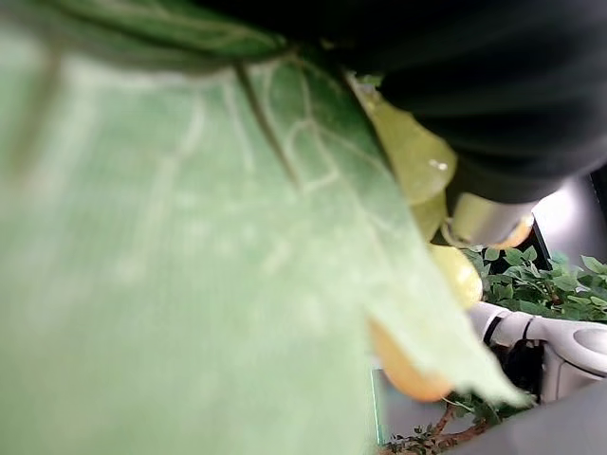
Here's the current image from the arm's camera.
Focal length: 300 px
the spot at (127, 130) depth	7.2 centimetres
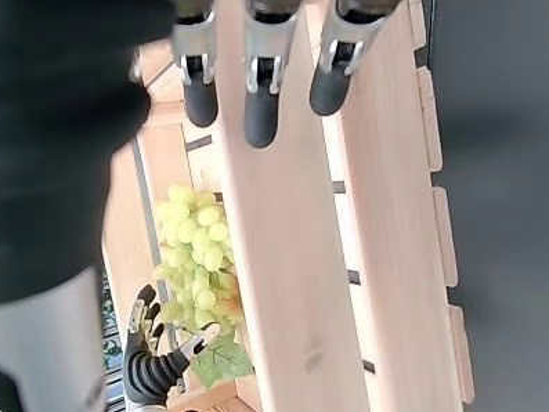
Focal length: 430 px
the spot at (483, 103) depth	30.9 centimetres
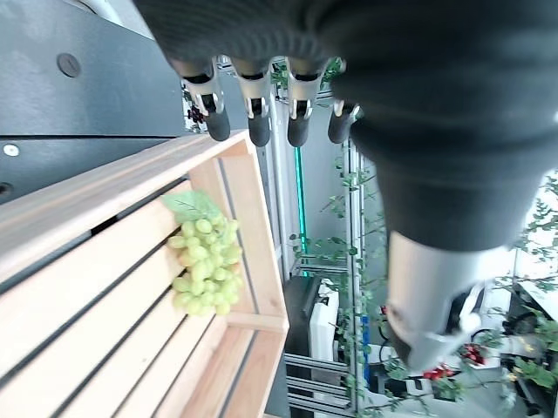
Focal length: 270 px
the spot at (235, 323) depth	49.3 centimetres
